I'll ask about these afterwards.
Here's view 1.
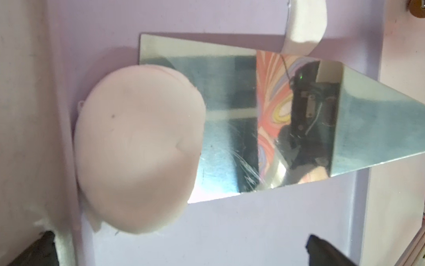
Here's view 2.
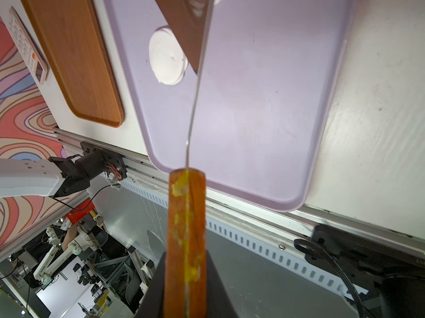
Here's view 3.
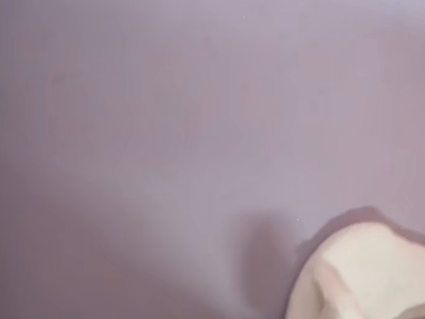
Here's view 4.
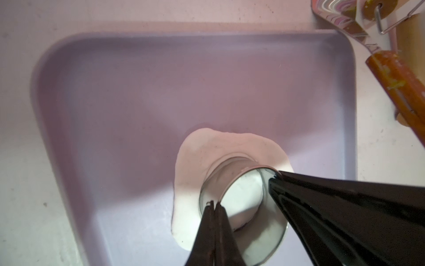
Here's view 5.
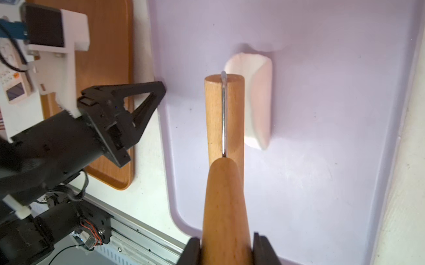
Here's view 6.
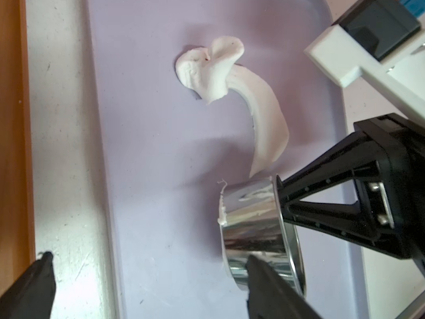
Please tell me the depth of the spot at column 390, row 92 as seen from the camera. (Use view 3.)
4.1 inches

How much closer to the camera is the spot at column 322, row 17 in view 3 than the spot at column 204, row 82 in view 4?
0.9 inches

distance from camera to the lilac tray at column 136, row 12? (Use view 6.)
6.6 inches

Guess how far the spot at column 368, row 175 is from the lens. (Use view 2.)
7.9 inches

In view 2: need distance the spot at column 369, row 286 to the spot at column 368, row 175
4.4 inches

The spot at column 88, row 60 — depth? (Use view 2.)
12.5 inches

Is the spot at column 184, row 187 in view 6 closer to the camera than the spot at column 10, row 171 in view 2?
Yep

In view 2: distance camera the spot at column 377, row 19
5.8 inches

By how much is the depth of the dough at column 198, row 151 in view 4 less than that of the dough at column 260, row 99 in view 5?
4.6 inches

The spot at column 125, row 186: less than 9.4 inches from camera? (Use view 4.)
Yep

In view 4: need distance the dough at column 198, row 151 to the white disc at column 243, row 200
2.2 inches

